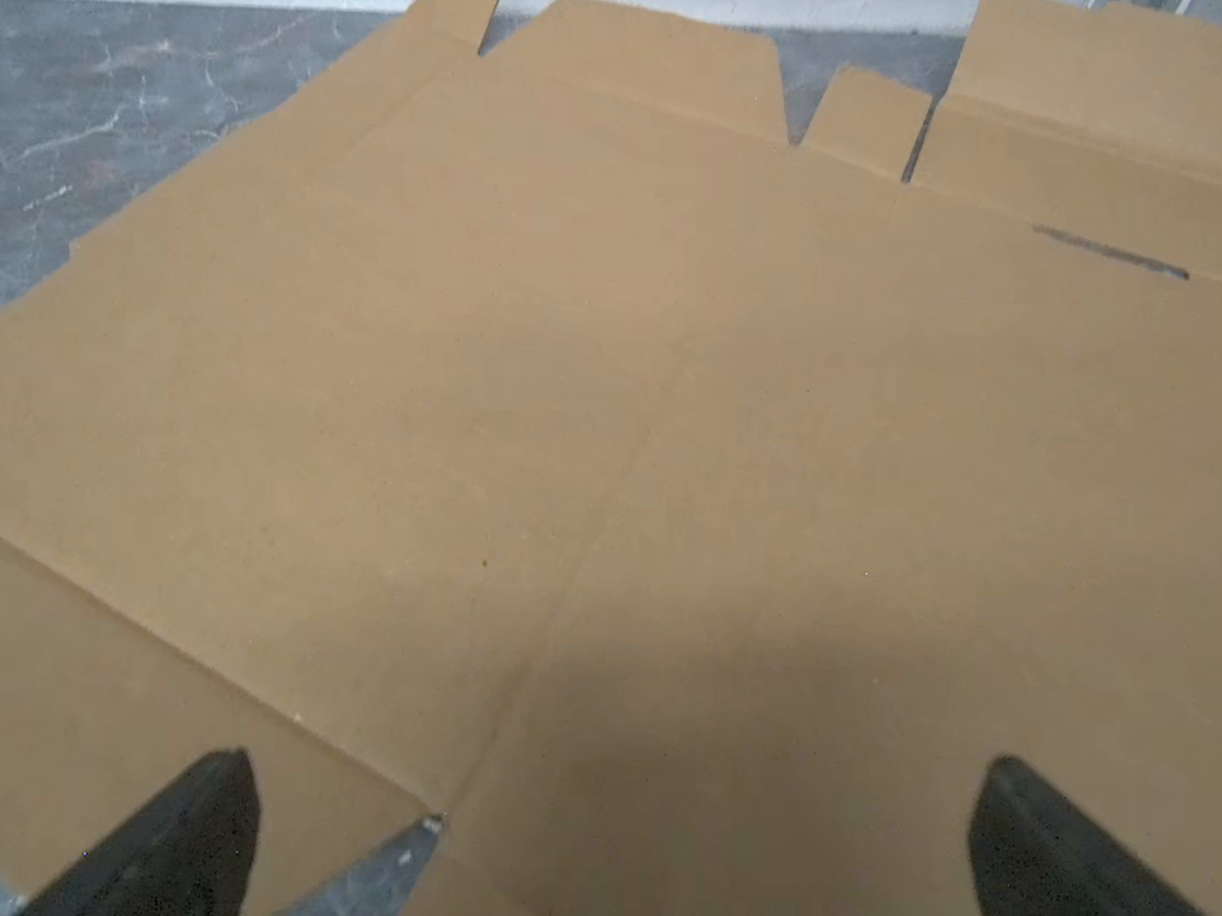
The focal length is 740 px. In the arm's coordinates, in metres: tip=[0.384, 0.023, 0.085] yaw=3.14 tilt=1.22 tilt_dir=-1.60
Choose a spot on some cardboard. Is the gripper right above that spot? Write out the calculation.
Cardboard: pixel (575, 464)
Spot straight below the gripper: (585, 904)
Offset right in the image ≈ -0.005 m
Offset up in the image ≈ 0.101 m
Image right, in the arm's axes = (cos(yaw), sin(yaw)) = (cos(3.14), sin(3.14)) = (-1.000, 0.002)
Image up, in the arm's axes = (-sin(yaw), cos(yaw)) = (-0.002, -1.000)
Move = offset right · image right + offset up · image up = -0.005 · (-1.000, 0.002) + 0.101 · (-0.002, -1.000) = (0.005, -0.101) m
Target = tip + move = (0.384, 0.023) + (0.005, -0.101) = (0.389, -0.078) m
Length of the move = √(0.005² + (-0.101)²) = 0.101 m
Lined up (within 0.02 m)? 0.101 ≥ 0.02, so no
